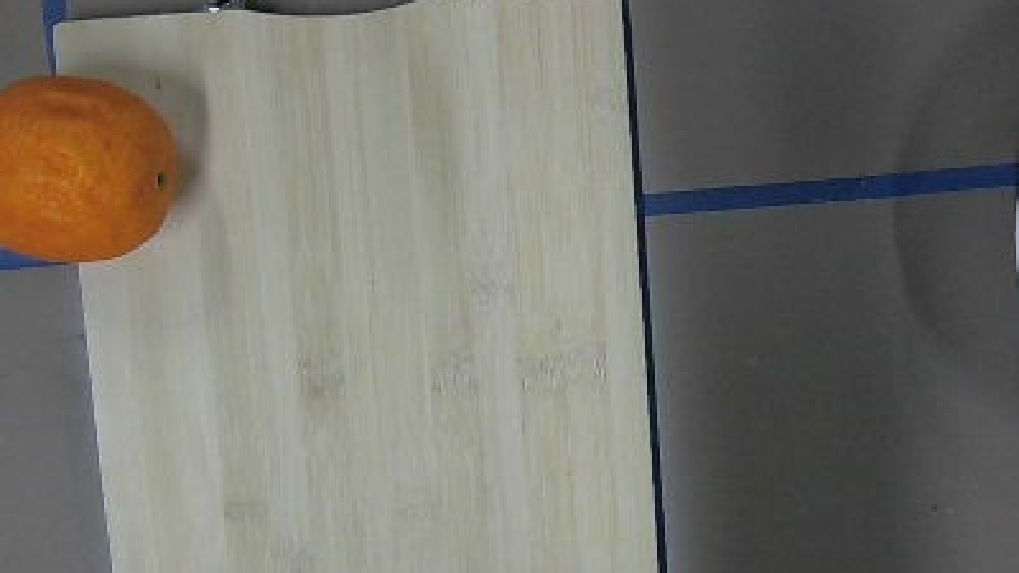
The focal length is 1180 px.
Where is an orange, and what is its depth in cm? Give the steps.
Location: (72, 161)
Opposite edges: (70, 77), (70, 261)
Apparent size = 261 - 77 = 184 px
Real size ≈ 7.0 cm
Distance = focal length · real size / apparent size = 1180 · 7.0 / 184 = 44.9 cm
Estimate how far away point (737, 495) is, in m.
0.53
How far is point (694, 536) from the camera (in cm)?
53.4
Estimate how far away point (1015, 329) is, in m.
0.52
